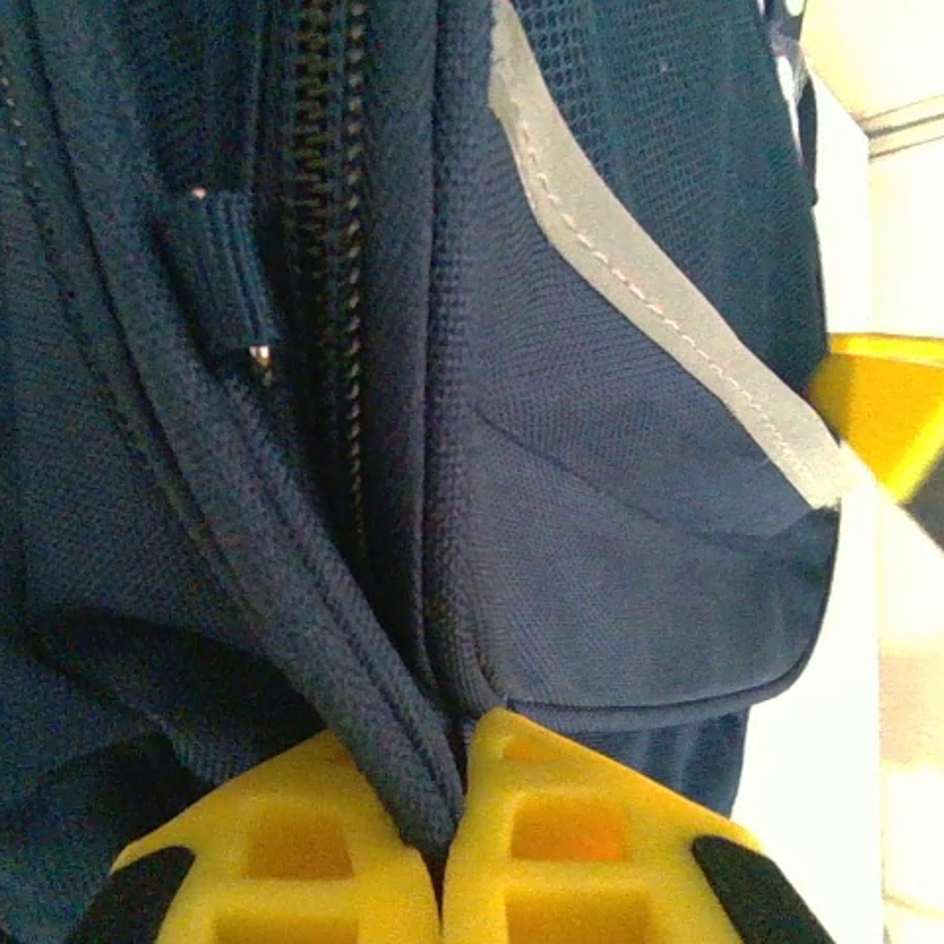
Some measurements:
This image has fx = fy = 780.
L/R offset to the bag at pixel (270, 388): left by 0.6 inches
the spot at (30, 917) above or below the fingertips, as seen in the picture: below
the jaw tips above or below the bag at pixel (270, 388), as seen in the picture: below
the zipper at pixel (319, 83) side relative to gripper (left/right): left
